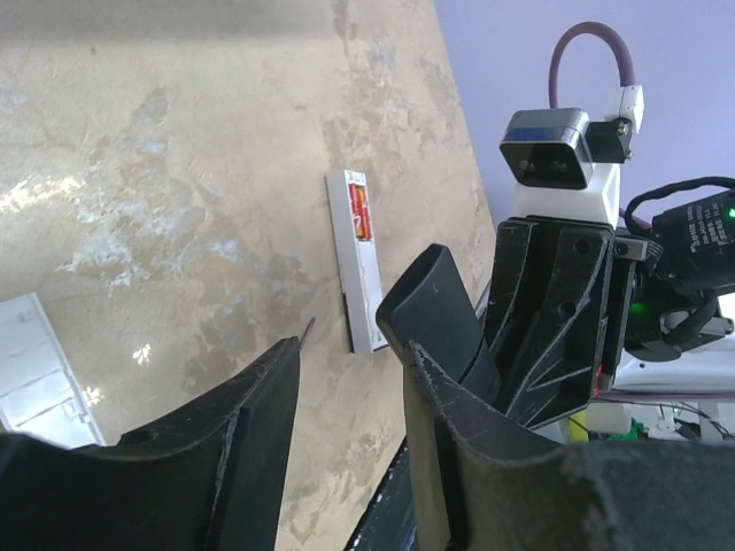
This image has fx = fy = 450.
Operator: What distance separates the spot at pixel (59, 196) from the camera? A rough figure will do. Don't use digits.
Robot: Twenty centimetres
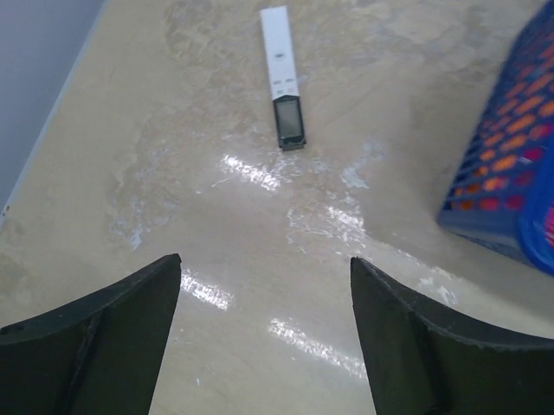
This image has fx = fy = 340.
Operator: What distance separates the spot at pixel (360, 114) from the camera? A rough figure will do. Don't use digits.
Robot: Thirty-seven centimetres
